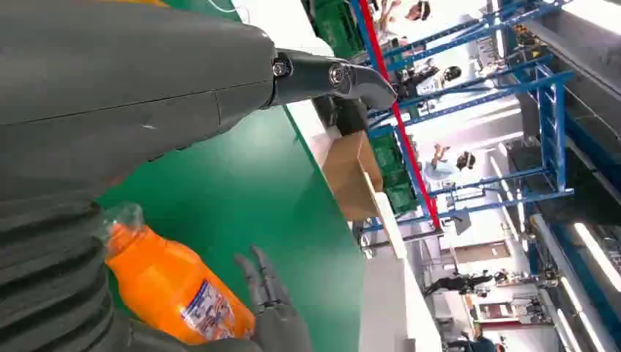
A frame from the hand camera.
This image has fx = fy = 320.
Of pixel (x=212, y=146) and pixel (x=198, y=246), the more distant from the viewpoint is pixel (x=212, y=146).
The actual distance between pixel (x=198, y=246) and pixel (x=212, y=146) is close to 0.176 m.
